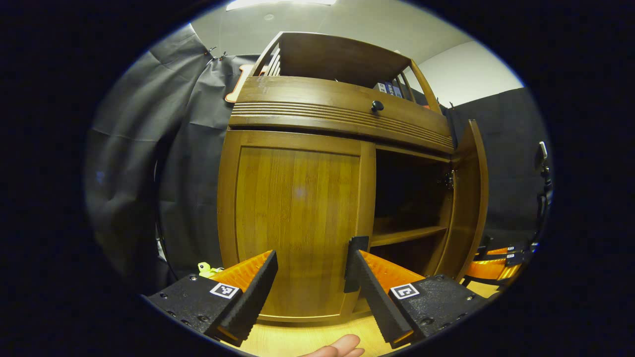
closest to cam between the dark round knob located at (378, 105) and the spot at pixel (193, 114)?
Should be the dark round knob located at (378, 105).

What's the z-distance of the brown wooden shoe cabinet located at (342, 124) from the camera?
The brown wooden shoe cabinet located at (342, 124) sits about 25.9 centimetres away.

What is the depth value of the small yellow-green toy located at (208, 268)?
It's roughly 27.9 centimetres from the lens.

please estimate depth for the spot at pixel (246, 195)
The spot at pixel (246, 195) sits about 22.9 centimetres away.

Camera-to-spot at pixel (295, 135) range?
Its depth is about 24.6 centimetres.

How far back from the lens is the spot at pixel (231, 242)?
Somewhere near 21.4 centimetres.

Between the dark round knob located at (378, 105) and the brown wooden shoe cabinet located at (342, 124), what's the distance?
approx 9.2 centimetres

